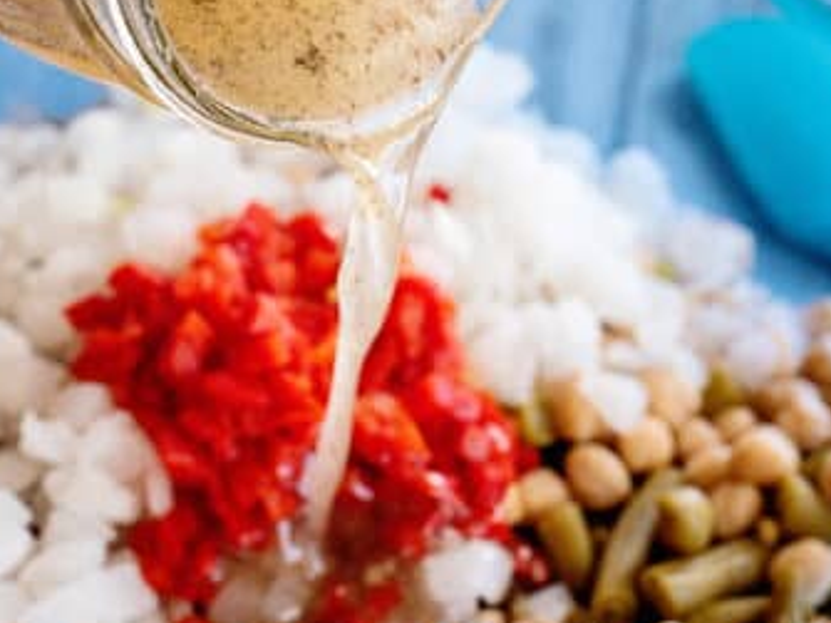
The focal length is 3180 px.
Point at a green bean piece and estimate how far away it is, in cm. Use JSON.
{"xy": [628, 552], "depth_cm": 57.8}
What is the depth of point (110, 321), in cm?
58.6
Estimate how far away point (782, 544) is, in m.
0.583
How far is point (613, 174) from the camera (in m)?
0.656
